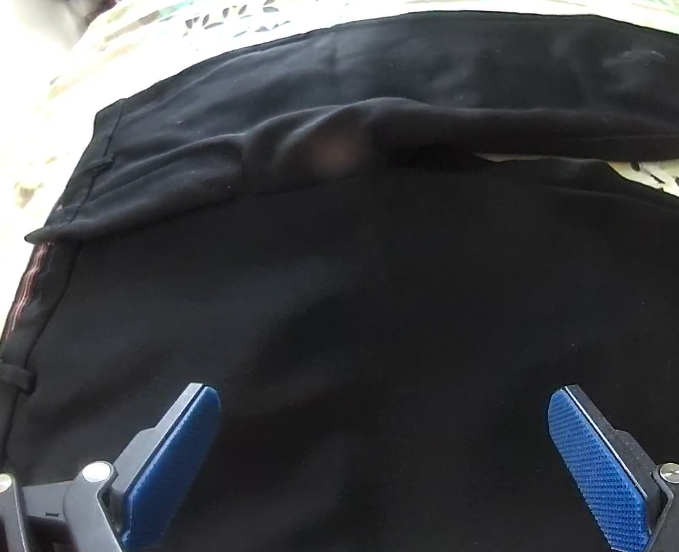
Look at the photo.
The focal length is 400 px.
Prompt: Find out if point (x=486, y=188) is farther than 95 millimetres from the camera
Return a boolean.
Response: true

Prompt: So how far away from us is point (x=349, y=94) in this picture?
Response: 231 millimetres

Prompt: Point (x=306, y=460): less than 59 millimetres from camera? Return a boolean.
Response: false

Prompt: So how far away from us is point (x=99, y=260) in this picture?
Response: 193 millimetres

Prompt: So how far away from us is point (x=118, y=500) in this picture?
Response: 62 millimetres

